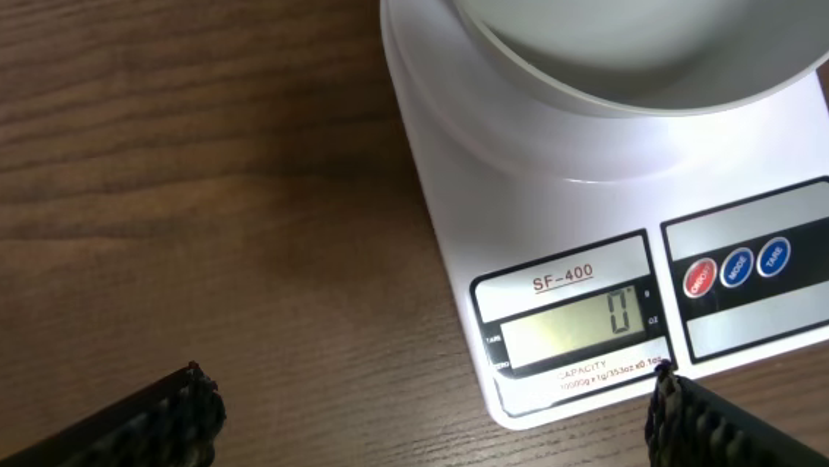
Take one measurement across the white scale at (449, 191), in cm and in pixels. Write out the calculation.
True span ≈ 15.1 cm
Edge pixels: (429, 208), (822, 94)
Span in pixels = sqrt((822 - 429)^2 + (208 - 94)^2) = 409 px
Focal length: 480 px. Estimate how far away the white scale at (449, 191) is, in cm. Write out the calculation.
Distance = focal length * true span / span in pixels = 480 * 15.1 / 409 = 17.7 cm
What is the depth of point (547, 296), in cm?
17.2
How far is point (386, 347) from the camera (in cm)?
19.1
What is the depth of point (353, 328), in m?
0.191
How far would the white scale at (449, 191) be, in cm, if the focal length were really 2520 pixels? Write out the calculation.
Distance = focal length * true span / span in pixels = 2520 * 15.1 / 409 = 93.0 cm
